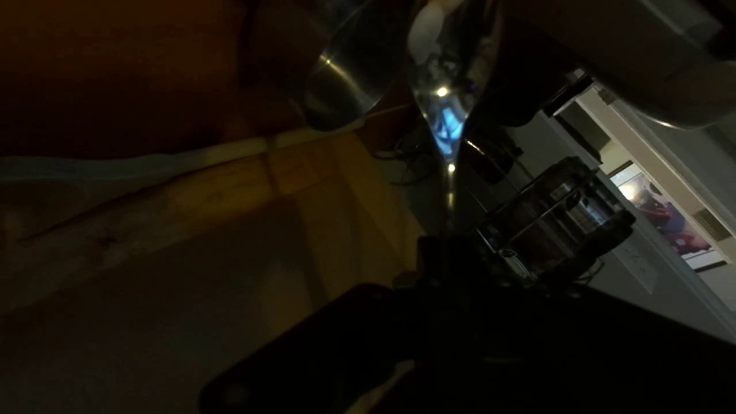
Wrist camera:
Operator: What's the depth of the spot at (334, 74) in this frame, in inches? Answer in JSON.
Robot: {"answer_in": 9.5}
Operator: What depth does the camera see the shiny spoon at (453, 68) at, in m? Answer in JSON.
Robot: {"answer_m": 0.139}
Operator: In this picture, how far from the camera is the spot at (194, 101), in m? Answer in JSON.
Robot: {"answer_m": 0.237}
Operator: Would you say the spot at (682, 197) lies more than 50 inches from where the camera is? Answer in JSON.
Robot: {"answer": true}
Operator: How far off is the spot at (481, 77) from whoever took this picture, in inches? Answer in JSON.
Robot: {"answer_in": 5.5}
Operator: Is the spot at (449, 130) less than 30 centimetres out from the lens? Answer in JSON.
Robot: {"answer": true}
